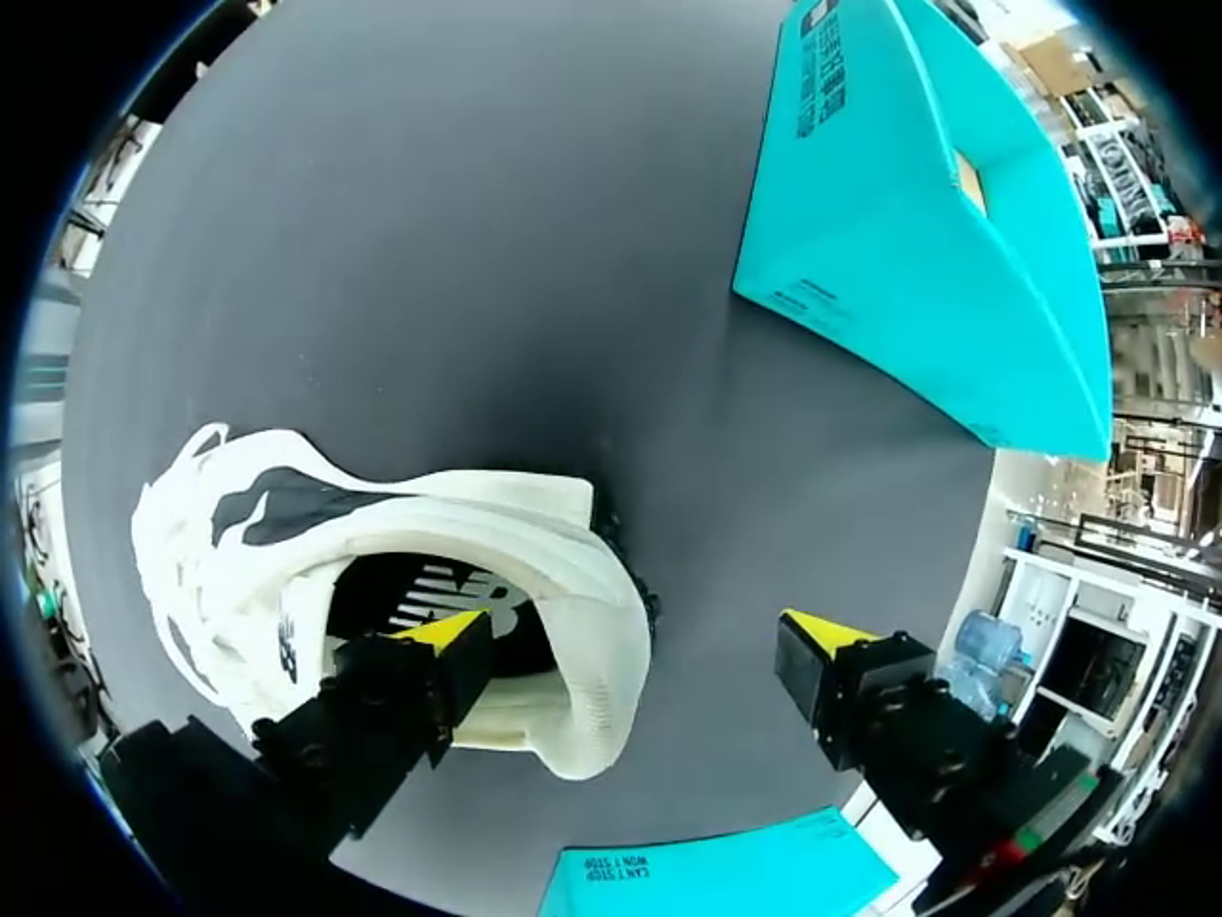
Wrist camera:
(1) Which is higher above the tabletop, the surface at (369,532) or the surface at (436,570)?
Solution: the surface at (369,532)
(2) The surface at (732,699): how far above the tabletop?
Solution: 0.0 centimetres
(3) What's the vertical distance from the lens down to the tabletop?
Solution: 18.5 centimetres
